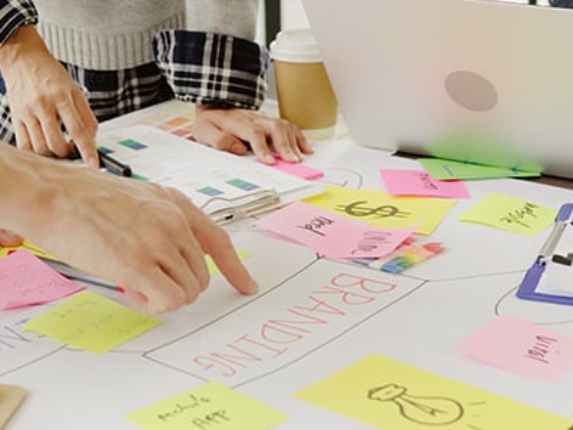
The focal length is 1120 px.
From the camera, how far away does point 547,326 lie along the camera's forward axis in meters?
0.88

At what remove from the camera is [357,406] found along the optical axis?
76 centimetres

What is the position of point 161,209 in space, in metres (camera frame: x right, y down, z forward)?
(-0.10, 0.00, 0.91)

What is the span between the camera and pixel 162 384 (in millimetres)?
797

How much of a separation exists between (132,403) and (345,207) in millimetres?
457

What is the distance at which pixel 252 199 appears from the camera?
1.16m

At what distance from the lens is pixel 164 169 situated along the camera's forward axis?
1281 millimetres

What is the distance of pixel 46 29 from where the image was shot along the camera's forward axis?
1618 millimetres

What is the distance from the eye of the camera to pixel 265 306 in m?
0.94

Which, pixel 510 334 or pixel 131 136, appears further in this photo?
pixel 131 136

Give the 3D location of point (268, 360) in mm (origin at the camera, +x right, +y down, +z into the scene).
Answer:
(-13, 108, 832)

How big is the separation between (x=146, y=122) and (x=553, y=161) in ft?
1.80

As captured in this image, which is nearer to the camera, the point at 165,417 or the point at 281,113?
the point at 165,417

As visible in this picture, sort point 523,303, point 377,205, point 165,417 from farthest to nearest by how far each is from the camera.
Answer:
point 377,205, point 523,303, point 165,417

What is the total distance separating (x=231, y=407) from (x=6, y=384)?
0.55ft

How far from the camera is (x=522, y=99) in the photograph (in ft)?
4.01

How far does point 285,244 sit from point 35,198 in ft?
0.97

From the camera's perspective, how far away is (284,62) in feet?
4.59

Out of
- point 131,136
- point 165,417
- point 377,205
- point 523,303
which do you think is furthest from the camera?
point 131,136

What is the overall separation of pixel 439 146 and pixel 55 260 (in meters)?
0.51

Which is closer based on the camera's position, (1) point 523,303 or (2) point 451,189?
(1) point 523,303

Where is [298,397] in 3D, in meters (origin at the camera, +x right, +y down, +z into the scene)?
(0.01, 0.13, 0.78)

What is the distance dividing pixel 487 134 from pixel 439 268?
32 centimetres
